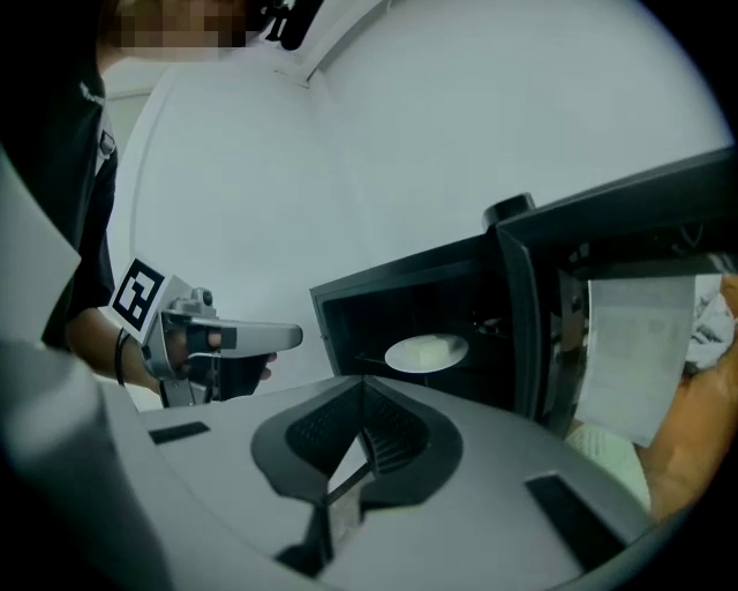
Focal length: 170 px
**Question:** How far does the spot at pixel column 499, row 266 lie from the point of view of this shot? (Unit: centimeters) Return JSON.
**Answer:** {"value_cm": 13.7}

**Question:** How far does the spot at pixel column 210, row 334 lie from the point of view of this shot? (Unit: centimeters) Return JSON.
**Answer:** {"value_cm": 11.9}

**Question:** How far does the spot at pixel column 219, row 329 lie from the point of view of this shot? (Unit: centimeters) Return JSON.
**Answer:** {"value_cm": 12.1}

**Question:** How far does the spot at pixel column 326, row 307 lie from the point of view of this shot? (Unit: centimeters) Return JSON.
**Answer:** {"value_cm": 35.2}

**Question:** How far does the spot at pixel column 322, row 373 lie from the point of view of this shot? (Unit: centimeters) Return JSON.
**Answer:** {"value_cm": 67.5}

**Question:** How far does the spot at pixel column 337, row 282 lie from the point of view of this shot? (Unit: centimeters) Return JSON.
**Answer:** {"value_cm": 29.8}

